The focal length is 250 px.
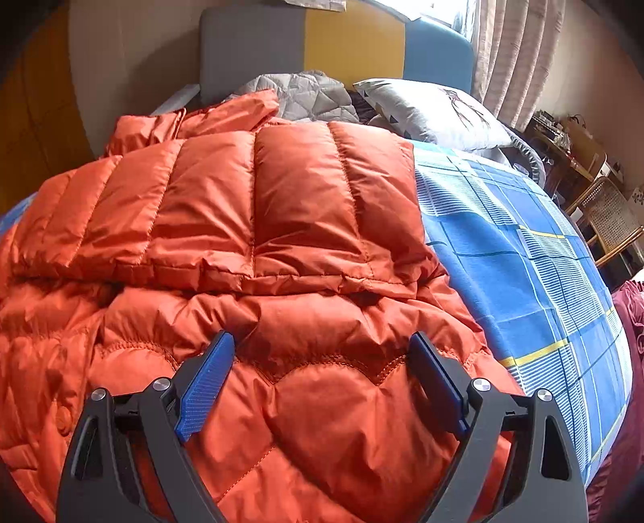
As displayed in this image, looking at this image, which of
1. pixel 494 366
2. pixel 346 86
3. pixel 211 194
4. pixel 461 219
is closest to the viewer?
pixel 494 366

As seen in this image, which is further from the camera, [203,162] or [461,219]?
[461,219]

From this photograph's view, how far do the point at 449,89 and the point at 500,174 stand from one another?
52.4cm

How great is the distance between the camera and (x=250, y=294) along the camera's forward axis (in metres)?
0.13

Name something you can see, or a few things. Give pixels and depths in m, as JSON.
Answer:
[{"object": "orange puffer jacket", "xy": [258, 249], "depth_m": 0.139}, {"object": "bed", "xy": [523, 257], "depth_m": 0.207}]

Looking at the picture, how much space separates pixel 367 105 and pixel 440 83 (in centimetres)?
40.8

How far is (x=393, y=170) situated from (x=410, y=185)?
17 mm

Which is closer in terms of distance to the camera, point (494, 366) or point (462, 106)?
point (494, 366)

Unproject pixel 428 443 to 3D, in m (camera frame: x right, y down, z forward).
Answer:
(0.044, 0.072, 0.077)

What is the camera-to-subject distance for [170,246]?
0.409 ft

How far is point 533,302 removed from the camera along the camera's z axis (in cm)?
17.8

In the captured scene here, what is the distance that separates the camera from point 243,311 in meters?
0.12

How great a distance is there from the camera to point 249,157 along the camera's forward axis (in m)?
0.17

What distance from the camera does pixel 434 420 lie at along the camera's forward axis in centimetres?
8.3

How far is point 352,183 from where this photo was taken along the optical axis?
157 millimetres

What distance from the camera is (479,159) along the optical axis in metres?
0.35

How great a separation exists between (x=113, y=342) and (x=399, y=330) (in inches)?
5.81

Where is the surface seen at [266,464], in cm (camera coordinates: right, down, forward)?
(-2.3, 8.2, 7.9)
